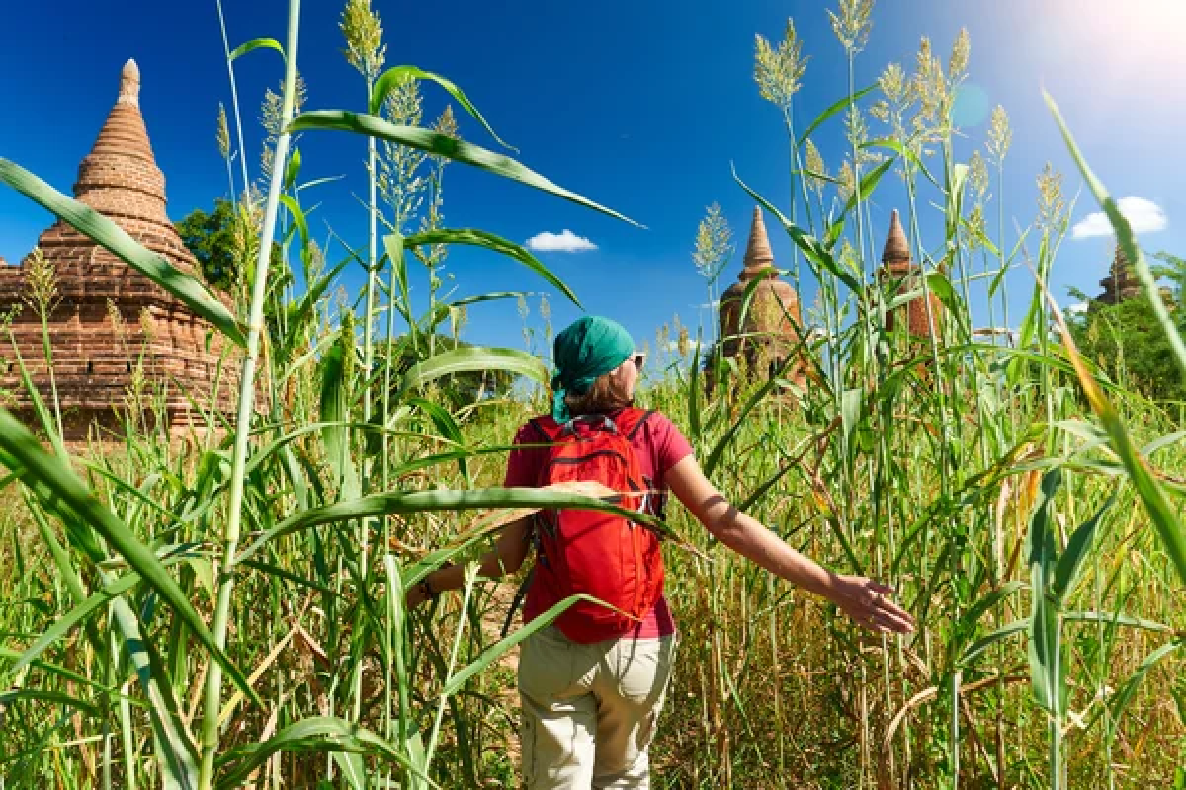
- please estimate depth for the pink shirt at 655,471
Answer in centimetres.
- 179.4 centimetres.
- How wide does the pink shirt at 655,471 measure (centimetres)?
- 52.2 centimetres.
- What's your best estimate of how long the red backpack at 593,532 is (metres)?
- 0.468 metres.
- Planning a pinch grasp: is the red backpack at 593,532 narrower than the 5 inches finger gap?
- Nope.
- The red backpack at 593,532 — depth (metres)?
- 1.642 metres.
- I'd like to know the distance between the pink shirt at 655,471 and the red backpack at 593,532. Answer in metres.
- 0.234 metres.
